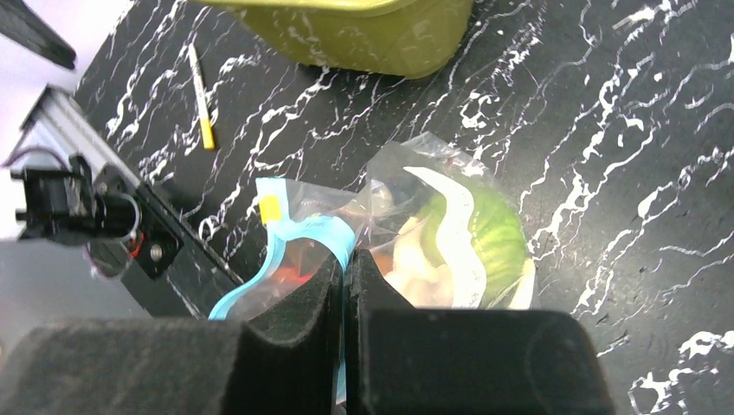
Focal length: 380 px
What's the distance from my viewpoint to the spot at pixel (x=440, y=73)? Reply in plain English.

The depth is 16.3 in.

What's the depth of the spot at pixel (x=69, y=264) in this frame? Reply in plain English.

The depth is 22.6 in.

In this photo, does the spot at pixel (x=567, y=118) lie less than 20 in from the point the shot was taken from? (yes/no)

yes

At what distance from the camera does the spot at pixel (x=438, y=146) appear? Reply in plain English.

Looks like 15.9 in.

Depth estimate for the spot at pixel (x=621, y=68), please. Reply in plain English.

It's 14.1 in away.

what is distance between the spot at pixel (x=567, y=118) and the spot at pixel (x=570, y=164)
Reply in plain English.

Around 1.9 in.

How long would a straight line from the spot at pixel (x=438, y=146) to the spot at pixel (x=640, y=376) be? Reply in plain English.

Estimated: 11.1 in.

